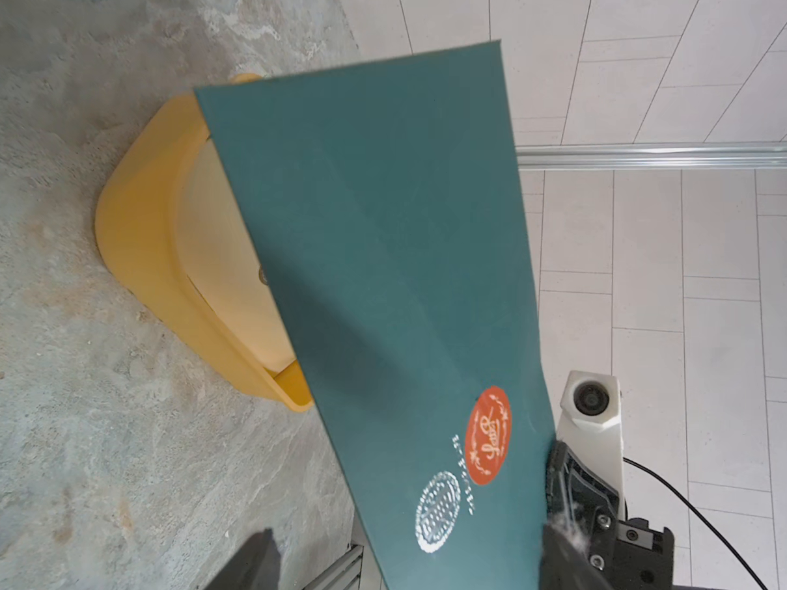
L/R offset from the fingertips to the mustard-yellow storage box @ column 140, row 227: 142 mm to the left
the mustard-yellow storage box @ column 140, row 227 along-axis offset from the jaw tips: 155 mm
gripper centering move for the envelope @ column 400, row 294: 4 mm to the left and 38 mm up
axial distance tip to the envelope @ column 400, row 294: 36 mm
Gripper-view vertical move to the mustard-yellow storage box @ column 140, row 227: Up
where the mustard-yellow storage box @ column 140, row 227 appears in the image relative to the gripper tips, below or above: Above
